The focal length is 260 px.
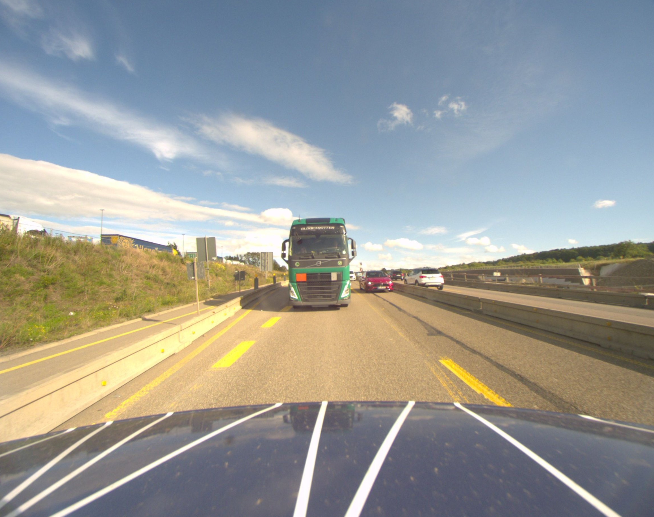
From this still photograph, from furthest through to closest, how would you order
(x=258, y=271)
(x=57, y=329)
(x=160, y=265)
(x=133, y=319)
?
(x=258, y=271) → (x=160, y=265) → (x=133, y=319) → (x=57, y=329)

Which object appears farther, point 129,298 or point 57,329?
point 129,298

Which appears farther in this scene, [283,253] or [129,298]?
[129,298]

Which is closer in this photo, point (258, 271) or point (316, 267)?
point (316, 267)

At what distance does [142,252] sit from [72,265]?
7664 millimetres

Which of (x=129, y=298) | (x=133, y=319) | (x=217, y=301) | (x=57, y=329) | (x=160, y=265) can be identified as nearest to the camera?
(x=57, y=329)

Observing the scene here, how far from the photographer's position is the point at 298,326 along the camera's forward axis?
304 inches

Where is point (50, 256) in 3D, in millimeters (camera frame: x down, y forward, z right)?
(-60, 12200, -13169)

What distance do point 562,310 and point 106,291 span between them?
20.2 meters

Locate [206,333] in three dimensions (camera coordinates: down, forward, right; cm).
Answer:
(198, 664, -317)

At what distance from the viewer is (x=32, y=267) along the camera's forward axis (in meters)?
11.2

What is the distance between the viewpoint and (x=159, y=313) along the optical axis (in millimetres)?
10076

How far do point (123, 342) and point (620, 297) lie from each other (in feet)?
59.2

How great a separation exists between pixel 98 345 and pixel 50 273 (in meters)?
9.19

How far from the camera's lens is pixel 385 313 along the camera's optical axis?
31.0 ft

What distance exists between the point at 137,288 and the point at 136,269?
125 inches

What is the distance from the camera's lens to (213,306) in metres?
12.8

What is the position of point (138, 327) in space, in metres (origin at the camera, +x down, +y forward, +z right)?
(2.21, 8.08, -6.03)

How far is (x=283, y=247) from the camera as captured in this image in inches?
397

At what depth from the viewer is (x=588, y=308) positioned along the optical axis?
32.3 feet

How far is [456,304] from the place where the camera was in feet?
32.2

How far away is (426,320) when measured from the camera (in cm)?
796

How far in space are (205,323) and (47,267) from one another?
11.0 meters
